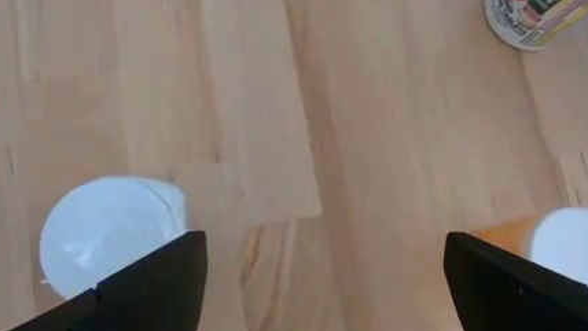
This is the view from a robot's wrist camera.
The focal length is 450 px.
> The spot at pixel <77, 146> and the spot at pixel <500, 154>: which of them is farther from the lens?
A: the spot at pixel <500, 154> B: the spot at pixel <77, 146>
A
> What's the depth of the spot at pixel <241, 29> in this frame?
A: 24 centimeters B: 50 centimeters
A
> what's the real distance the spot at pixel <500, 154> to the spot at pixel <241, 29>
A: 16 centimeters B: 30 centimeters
A
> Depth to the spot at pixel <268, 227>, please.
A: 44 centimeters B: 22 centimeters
B
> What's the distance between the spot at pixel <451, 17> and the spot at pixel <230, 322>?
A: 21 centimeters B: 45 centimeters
A
